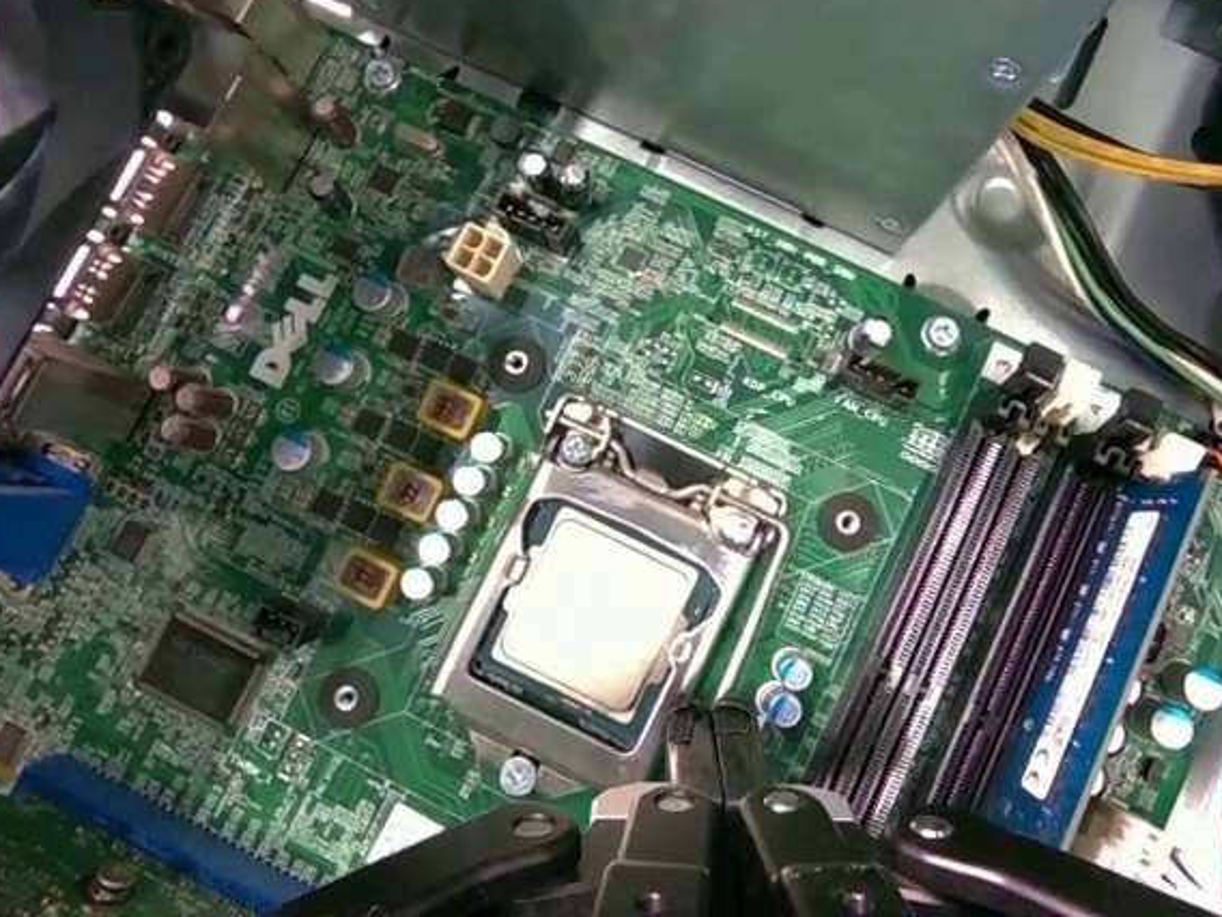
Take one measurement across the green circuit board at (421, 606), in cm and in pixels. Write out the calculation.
Actual size ≈ 16.0 cm
Edges: (298, 874), (626, 162)
Size in the image = √((626 - 298)² + (874 - 162)²) = 784 px
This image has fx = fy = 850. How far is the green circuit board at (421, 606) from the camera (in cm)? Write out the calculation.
Depth = focal length · actual size / size in the image = 850 · 16.0 / 784 = 17.3 cm
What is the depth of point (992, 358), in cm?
17.8
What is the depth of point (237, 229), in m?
0.184
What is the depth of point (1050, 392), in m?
0.159
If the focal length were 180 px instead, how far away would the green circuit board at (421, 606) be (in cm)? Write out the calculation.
Depth = focal length · actual size / size in the image = 180 · 16.0 / 784 = 3.7 cm
